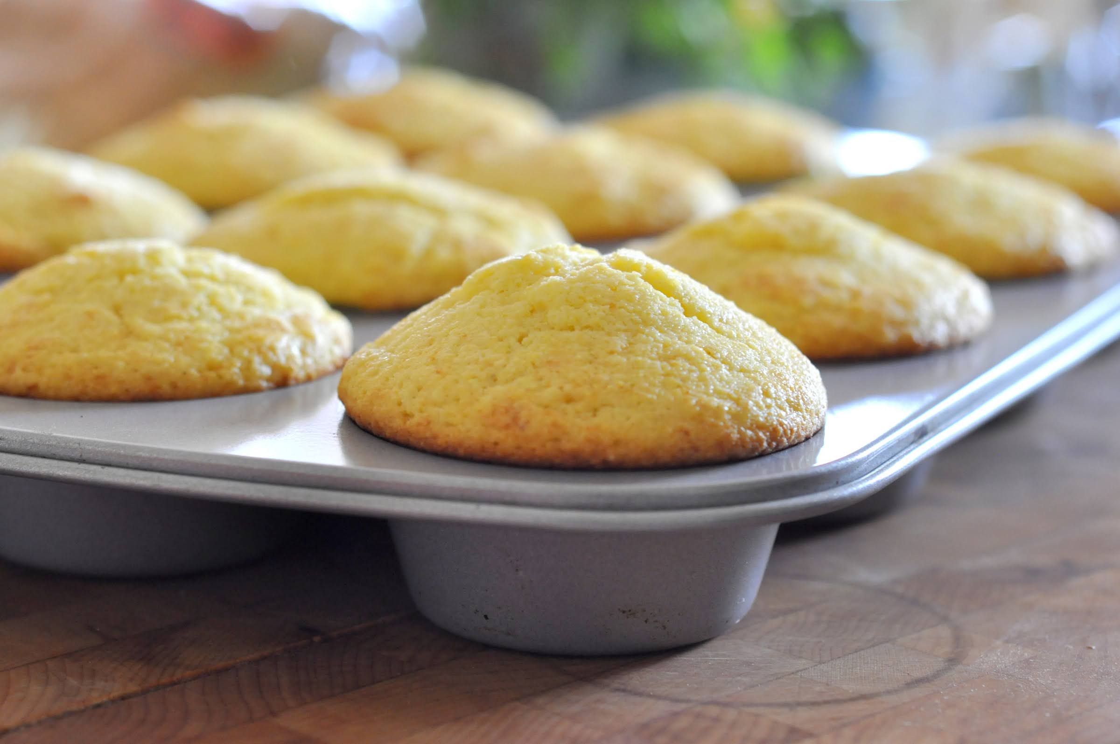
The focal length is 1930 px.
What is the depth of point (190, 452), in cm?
31.3
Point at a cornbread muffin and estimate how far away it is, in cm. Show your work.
Position in the image: (584, 370)
Edges: (348, 363), (819, 376)
Size in pixels = sqrt((819 - 348)**2 + (376 - 363)**2) = 471 px
Actual size ~ 7.8 cm
Depth = focal length * actual size / size in pixels = 1930 * 7.8 / 471 = 32.0 cm
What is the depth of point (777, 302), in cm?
39.9
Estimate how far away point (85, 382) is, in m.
0.352
